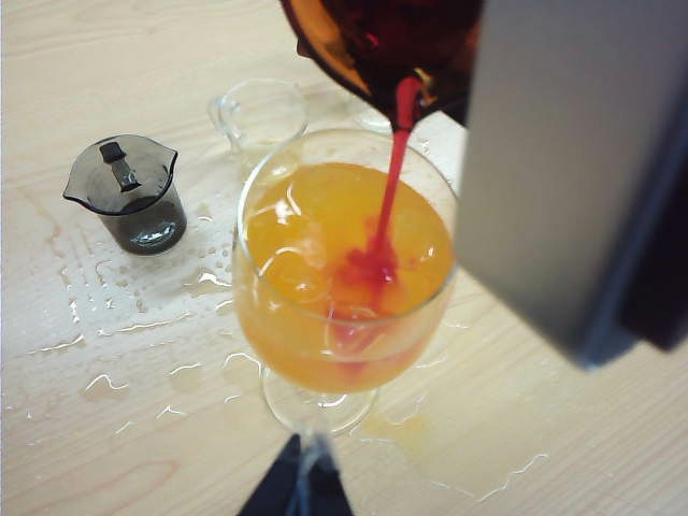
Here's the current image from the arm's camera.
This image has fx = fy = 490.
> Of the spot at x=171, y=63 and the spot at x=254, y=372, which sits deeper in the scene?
the spot at x=171, y=63
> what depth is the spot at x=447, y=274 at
146 mm
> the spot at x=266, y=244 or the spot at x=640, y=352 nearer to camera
the spot at x=266, y=244
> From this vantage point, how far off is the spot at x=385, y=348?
143 mm
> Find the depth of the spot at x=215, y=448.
290 mm
